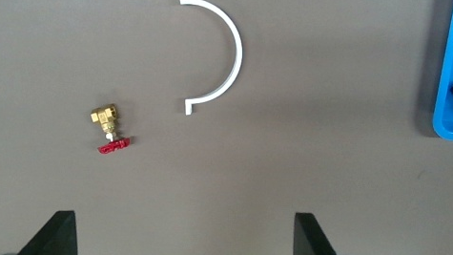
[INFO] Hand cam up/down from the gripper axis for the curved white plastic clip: up
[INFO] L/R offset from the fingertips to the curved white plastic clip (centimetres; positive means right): -2.5
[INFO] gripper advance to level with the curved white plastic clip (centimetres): 39.9
